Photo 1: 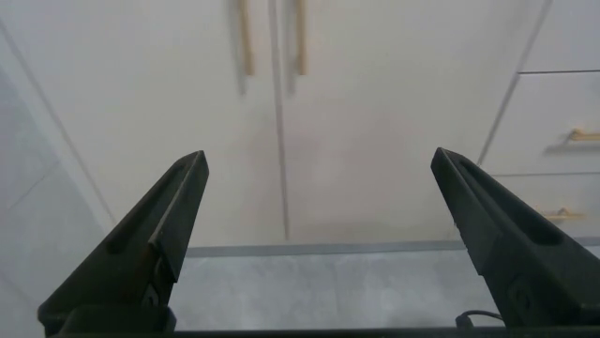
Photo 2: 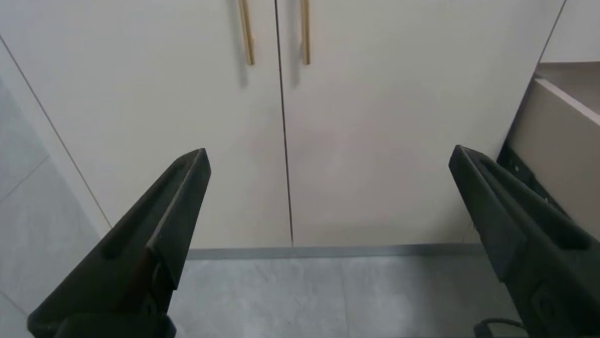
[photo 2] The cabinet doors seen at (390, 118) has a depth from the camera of 566 millimeters.
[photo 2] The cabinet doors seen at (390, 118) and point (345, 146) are 93 millimeters apart.
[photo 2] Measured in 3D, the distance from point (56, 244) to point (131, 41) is 428 millimeters.
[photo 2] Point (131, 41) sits 481 millimeters from the camera.
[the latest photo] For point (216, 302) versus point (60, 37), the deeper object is point (216, 302).
